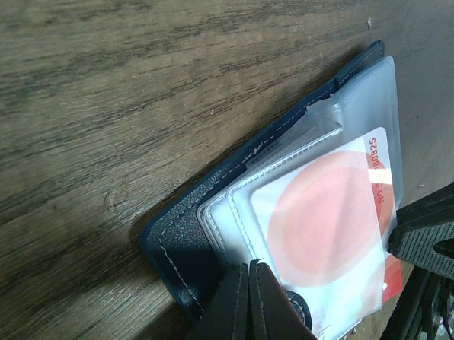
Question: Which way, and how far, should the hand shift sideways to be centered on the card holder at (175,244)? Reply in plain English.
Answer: Measured left/right from the fingertips, the card holder at (175,244) sits 20 mm to the left.

